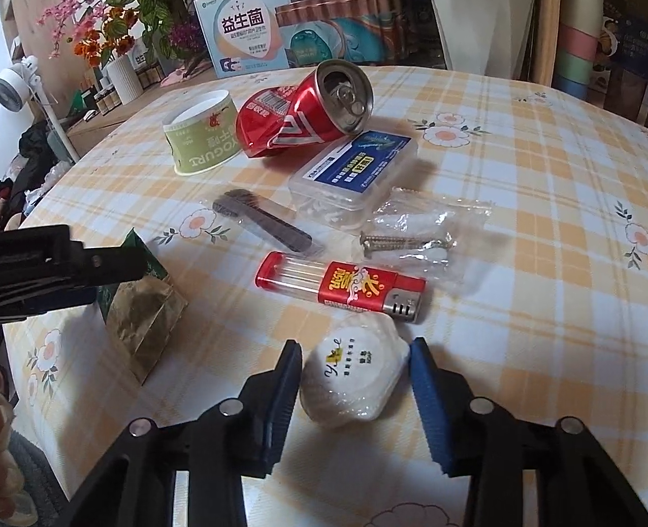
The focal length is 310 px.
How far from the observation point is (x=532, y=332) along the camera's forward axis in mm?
118

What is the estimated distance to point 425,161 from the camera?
212 mm

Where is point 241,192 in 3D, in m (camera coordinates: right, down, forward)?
(-0.062, -0.052, 0.223)

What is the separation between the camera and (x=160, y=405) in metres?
0.131

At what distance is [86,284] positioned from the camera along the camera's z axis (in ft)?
0.386

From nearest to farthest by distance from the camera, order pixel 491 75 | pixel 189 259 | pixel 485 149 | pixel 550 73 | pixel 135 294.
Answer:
pixel 135 294 < pixel 189 259 < pixel 485 149 < pixel 550 73 < pixel 491 75

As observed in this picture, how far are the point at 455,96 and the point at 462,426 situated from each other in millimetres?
334

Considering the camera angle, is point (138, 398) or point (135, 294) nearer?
point (138, 398)

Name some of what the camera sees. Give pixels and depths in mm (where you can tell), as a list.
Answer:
- white shell-shaped packet [353,378]: 110 mm
- lighter [345,287]: 143 mm
- clear box [355,177]

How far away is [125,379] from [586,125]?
46.4 cm

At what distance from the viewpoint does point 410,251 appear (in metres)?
0.149

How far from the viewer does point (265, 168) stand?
24.4 cm

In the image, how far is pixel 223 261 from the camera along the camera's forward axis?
0.184 metres

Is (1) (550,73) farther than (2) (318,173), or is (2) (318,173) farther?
(1) (550,73)

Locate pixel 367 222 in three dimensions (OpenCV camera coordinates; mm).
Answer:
(22, -21, 160)

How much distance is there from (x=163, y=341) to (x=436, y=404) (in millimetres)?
139

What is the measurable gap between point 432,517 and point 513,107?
14.05 inches

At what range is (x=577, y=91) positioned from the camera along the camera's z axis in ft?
0.964
